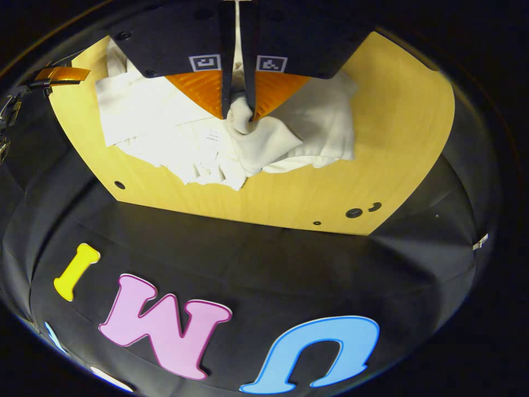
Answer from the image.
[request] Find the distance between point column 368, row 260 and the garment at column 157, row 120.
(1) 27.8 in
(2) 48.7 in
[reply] 1
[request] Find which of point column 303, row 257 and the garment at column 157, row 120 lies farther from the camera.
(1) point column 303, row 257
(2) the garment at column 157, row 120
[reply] 1
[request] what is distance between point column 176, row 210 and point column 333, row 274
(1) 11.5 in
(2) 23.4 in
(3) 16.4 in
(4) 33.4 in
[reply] 2
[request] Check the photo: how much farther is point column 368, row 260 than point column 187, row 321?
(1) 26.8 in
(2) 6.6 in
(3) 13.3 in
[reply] 2
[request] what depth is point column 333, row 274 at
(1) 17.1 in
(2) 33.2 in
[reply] 1
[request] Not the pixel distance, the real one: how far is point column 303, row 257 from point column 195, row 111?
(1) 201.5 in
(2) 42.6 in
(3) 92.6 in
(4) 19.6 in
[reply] 4
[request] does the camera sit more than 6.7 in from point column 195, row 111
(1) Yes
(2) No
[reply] 1
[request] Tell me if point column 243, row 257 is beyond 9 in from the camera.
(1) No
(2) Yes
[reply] 2
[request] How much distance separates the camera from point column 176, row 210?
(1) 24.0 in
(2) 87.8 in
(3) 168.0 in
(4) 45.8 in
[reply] 1
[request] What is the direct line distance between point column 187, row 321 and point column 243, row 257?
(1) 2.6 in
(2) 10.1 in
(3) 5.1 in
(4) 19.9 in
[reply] 2
